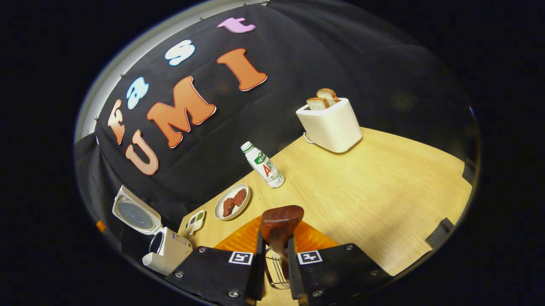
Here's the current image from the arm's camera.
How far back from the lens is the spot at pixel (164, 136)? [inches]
24.5 inches.
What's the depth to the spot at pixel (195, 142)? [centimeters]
68.1 centimeters.
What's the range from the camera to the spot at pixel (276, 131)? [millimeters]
723 millimeters.
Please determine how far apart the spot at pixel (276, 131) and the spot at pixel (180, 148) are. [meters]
0.581 meters.
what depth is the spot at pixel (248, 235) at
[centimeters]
9.6 centimeters.
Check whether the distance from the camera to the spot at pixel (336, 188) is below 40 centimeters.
Yes.
